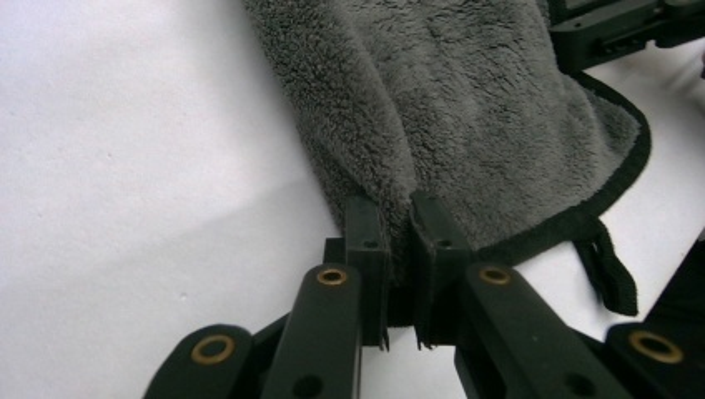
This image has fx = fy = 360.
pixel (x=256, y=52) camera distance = 135 millimetres.
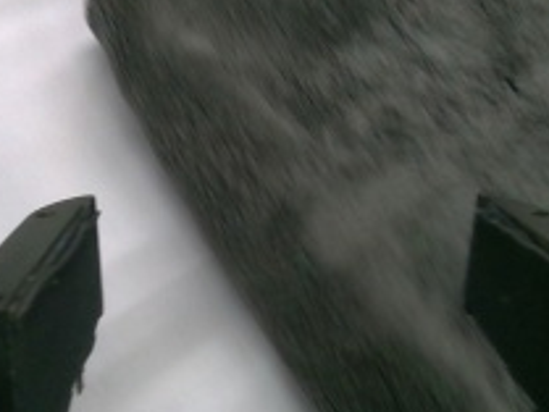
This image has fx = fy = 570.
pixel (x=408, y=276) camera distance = 140 millimetres.
